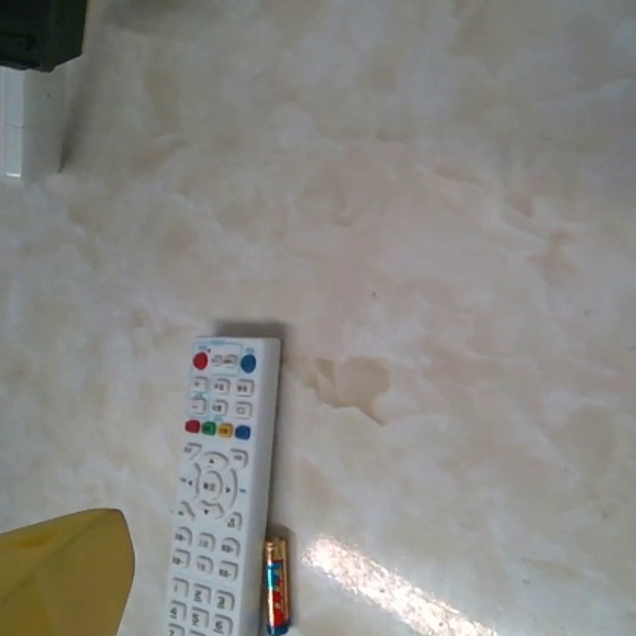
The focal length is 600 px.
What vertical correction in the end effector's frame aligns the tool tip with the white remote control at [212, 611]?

173 mm down

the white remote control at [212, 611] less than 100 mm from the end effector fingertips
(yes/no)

No

